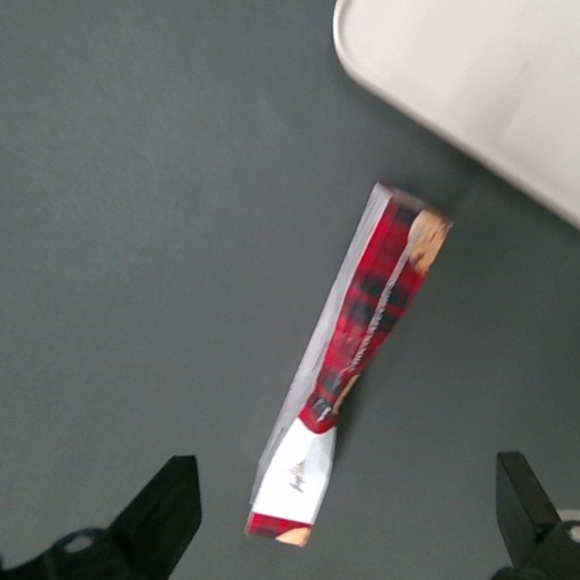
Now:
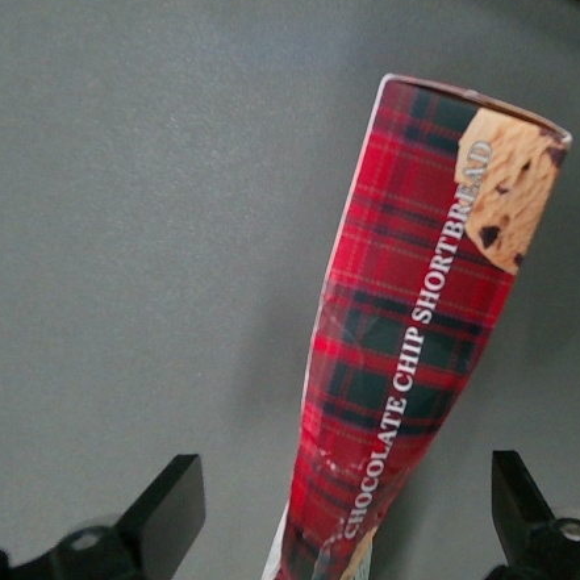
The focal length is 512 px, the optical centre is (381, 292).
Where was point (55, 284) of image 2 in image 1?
[187, 258]
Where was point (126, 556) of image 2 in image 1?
on the gripper
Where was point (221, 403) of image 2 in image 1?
[259, 330]
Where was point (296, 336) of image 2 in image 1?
[305, 300]
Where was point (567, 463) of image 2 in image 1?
[431, 383]
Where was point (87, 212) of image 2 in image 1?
[213, 225]
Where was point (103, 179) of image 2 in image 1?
[225, 210]
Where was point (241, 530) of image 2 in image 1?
[255, 404]
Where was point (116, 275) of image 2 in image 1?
[220, 258]
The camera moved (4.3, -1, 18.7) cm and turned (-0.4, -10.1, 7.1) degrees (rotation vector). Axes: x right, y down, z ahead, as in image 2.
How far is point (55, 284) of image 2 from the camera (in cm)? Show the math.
Match in image 1: (187, 258)
Lens distortion: small
With the camera's turn undone = (187, 258) rotated by (0.4, 10.1, -7.1) degrees = (282, 274)
Parallax in x = 282 - 55 = 227 px
Pixels from centre = 282 - 381 = -99 px
Depth = (focal length × move right - pixels from centre × move ahead) / parallax = (512 × 4.3 - (-99) × 18.7) / 227 = (2201.6 - (-1851.3)) / 227 = 4052.9 / 227 = 17.9 cm
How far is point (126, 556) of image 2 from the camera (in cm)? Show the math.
Match in image 1: it moves with the camera, so can't triangulate
Depth by eye ≈ 9.6 cm
